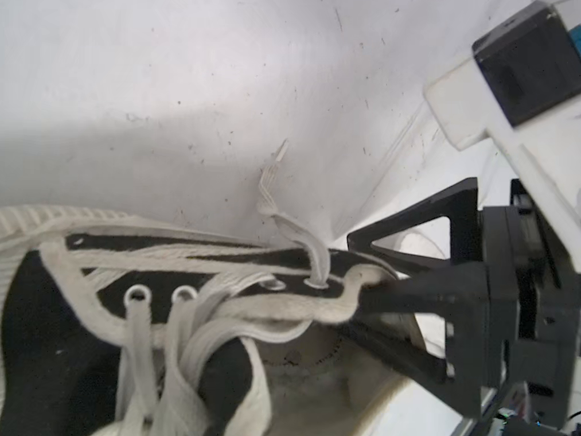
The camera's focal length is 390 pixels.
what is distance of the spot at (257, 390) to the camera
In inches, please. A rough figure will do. 3
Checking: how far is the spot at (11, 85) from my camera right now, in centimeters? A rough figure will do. 13
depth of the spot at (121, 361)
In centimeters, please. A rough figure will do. 10
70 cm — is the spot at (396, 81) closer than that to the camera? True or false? True
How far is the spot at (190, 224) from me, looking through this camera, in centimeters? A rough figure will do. 19
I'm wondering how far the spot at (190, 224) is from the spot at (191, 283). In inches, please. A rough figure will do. 3
